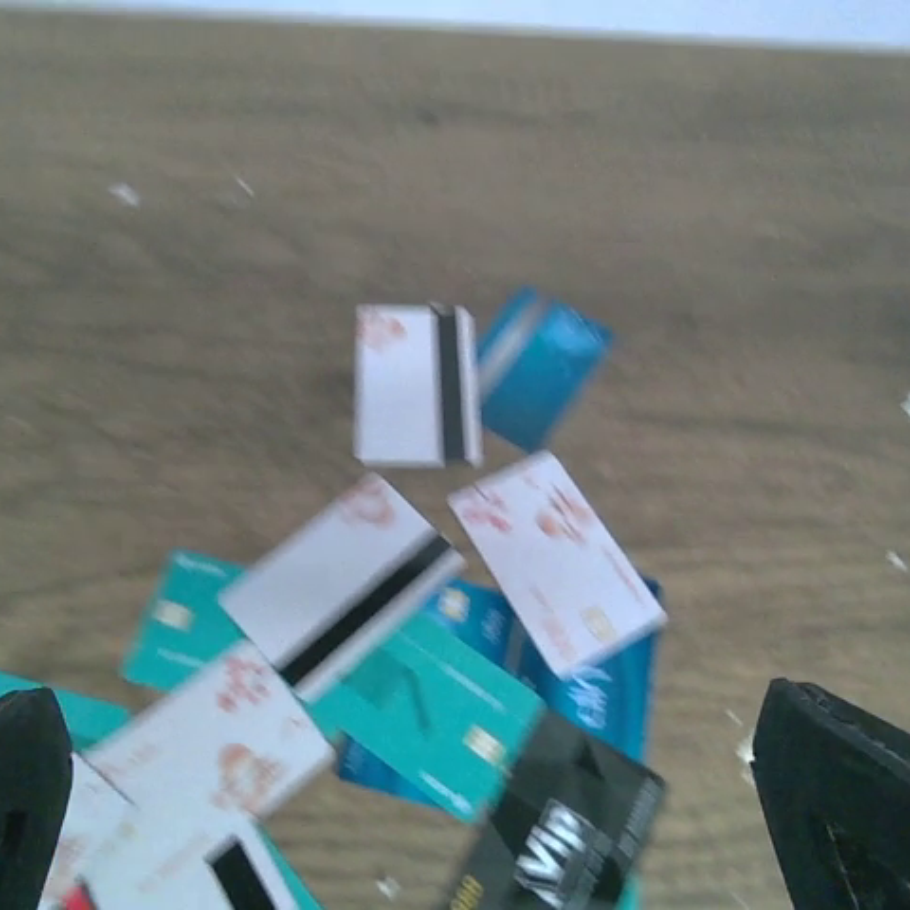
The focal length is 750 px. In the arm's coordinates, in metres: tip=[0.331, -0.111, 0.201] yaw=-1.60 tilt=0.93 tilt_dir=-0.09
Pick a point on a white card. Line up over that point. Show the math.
White card: pixel (582, 605)
Spot straight below the gripper: (376, 814)
Gap right in the picture ≈ 0.084 m
Gap up in the picture ≈ 0.076 m
Picture right, in the arm's axes = (cos(yaw), sin(yaw)) = (cos(-1.60), sin(-1.60)) = (-0.029, -1.000)
Picture up, in the arm's axes = (-sin(yaw), cos(yaw)) = (1.000, -0.029)
Move = gap right × picture right + gap up × picture up = 0.084 × (-0.029, -1.000) + 0.076 × (1.000, -0.029) = (0.074, -0.086) m
New position = tip + move = (0.331, -0.111) + (0.074, -0.086) = (0.405, -0.197) m
Distance to move = √(0.074² + (-0.086)²) = 0.113 m
Lined up before moving (within 0.02 m)? 0.113 ≥ 0.02, so no
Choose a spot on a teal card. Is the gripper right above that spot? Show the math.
Teal card: pixel (186, 630)
Spot straight below the gripper: (376, 814)
Gap right in the picture ≈ -0.075 m
Gap up in the picture ≈ 0.065 m
Picture right, in the arm's axes = (cos(yaw), sin(yaw)) = (cos(-1.60), sin(-1.60)) = (-0.029, -1.000)
Picture up, in the arm's axes = (-sin(yaw), cos(yaw)) = (1.000, -0.029)
Move = gap right × picture right + gap up × picture up = -0.075 × (-0.029, -1.000) + 0.065 × (1.000, -0.029) = (0.067, 0.073) m
New position = tip + move = (0.331, -0.111) + (0.067, 0.073) = (0.398, -0.038) m
Distance to move = √(0.067² + 0.073²) = 0.099 m
Lined up (within 0.02 m)? 0.099 ≥ 0.02, so no
